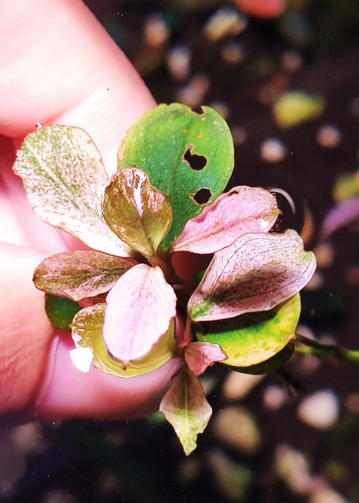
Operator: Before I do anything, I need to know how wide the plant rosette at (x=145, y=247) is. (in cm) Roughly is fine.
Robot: ~4 centimetres
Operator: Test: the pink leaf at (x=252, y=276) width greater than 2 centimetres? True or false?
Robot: False
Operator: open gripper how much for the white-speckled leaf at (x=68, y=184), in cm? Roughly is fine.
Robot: ~1 centimetre
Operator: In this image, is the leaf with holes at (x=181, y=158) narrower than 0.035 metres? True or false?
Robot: True
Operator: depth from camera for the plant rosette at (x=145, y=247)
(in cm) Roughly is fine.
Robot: ~9 centimetres
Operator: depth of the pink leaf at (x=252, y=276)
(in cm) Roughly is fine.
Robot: ~9 centimetres
